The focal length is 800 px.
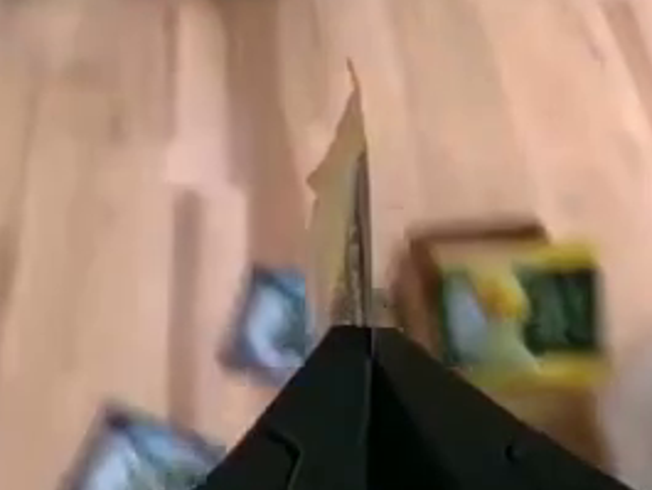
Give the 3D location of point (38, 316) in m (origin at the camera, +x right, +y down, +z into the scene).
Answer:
(-0.160, 0.039, 0.436)

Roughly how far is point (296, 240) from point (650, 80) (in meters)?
0.28

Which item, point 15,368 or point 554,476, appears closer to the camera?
point 554,476

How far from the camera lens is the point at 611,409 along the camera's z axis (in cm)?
41.3

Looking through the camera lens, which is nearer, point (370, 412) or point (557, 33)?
point (370, 412)

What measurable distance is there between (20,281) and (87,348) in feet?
0.20

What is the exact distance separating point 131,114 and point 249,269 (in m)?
0.15

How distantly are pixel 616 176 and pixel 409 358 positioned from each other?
452 millimetres

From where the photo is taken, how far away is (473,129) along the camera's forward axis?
52.6 cm

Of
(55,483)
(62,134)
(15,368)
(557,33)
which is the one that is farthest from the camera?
(557,33)

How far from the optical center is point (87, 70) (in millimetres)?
543

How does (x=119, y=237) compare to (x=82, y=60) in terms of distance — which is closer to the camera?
(x=119, y=237)

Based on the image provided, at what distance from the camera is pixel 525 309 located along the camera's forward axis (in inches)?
15.28

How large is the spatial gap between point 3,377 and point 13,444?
0.04m

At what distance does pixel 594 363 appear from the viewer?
365mm

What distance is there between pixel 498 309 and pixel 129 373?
19.4cm

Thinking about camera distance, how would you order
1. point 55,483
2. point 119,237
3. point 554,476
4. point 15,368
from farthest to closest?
point 119,237 → point 15,368 → point 55,483 → point 554,476

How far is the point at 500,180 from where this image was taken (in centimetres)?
50.2

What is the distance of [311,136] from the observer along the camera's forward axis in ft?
1.69

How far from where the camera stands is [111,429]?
400mm

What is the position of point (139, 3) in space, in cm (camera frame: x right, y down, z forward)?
(-13.9, -18.0, 58.2)

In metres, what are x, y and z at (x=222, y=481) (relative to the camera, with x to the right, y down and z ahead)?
(-0.008, 0.019, 0.064)

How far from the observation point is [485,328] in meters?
0.40
